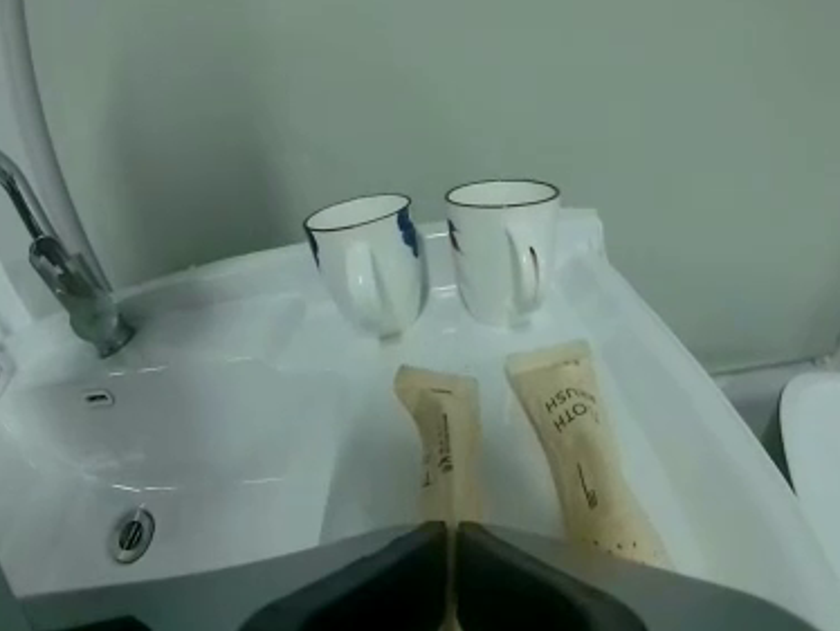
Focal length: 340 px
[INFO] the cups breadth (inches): 2.5
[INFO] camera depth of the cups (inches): 7.9
